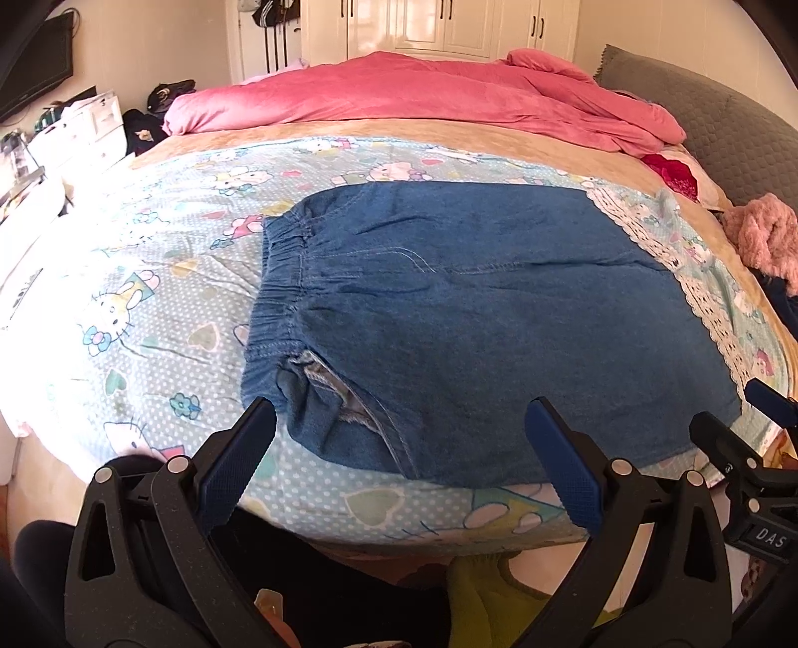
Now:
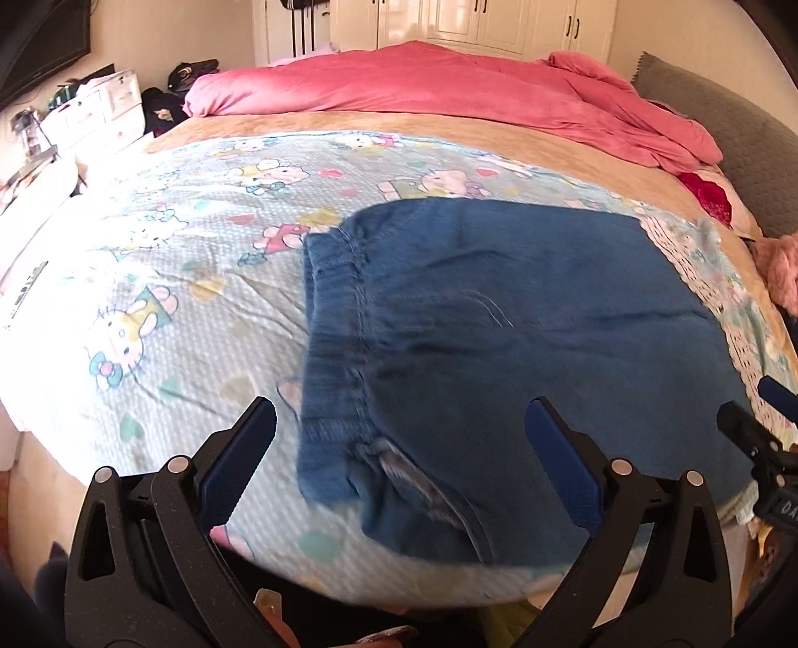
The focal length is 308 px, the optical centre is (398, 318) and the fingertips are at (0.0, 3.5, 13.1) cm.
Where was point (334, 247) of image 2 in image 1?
[286, 225]
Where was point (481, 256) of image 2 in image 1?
[410, 221]
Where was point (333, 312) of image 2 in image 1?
[281, 270]
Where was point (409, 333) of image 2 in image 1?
[340, 280]
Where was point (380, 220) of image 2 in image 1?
[326, 203]
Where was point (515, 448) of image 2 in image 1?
[432, 366]
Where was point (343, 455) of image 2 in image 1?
[275, 366]
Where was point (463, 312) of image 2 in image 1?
[388, 263]
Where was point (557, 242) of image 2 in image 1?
[492, 209]
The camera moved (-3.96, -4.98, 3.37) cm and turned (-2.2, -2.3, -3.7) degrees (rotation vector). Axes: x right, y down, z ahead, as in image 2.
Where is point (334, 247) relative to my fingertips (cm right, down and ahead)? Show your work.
In image 1: (286, 225)
Lens distortion: too large to triangulate
Estimated depth ≈ 24.6 cm
Right of the camera ≈ -5.3 cm
Down from the camera ≈ -5.9 cm
From the fingertips = (right, down, depth) - fingertips = (-5.3, -5.9, 24.6) - (0.0, 3.5, 13.1) = (-5.3, -9.4, 11.5) cm
Is that point where the fingertips would close? no
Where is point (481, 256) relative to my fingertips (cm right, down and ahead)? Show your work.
In image 1: (410, 221)
Lens distortion: small
With the camera's turn undone = (410, 221) rotated by (2.2, 2.3, 3.7) degrees = (429, 209)
Shift in x = 429 - 481 = -52 px
Pixels from centre = 429 - 398 = 31 px
Depth = (focal length * move right - pixels from centre * move ahead) / shift = (308 * (-3.96) - 31 * 3.37) / (-52) = (-1219.68 - 104.47) / (-52) = -1324.15 / (-52) = 25.5 cm
Right of the camera ≈ 7.1 cm
Down from the camera ≈ -5.3 cm
From the fingertips = (right, down, depth) - fingertips = (7.1, -5.3, 25.5) - (0.0, 3.5, 13.1) = (7.1, -8.8, 12.4) cm
Is that point where the fingertips would close? no
